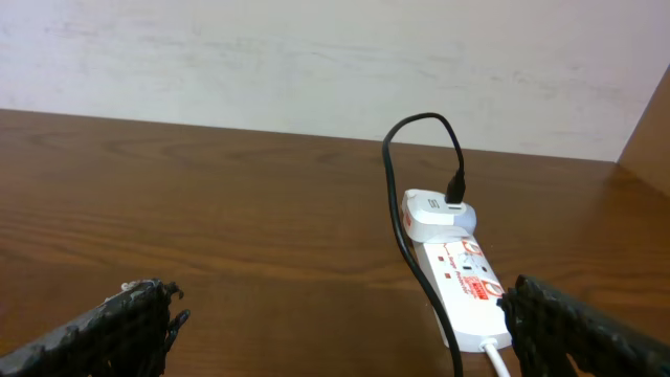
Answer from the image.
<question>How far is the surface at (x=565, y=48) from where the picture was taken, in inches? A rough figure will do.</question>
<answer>22</answer>
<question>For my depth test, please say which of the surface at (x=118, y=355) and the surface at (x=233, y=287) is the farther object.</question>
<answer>surface at (x=233, y=287)</answer>
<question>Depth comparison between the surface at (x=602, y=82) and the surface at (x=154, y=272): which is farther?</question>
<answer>surface at (x=602, y=82)</answer>
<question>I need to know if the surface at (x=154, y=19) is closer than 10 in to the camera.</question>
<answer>no</answer>
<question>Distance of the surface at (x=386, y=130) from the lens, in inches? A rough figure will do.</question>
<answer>24</answer>
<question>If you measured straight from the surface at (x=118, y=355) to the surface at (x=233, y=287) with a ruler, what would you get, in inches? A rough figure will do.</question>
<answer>10</answer>
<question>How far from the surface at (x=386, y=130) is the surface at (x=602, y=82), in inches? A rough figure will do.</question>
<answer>15</answer>
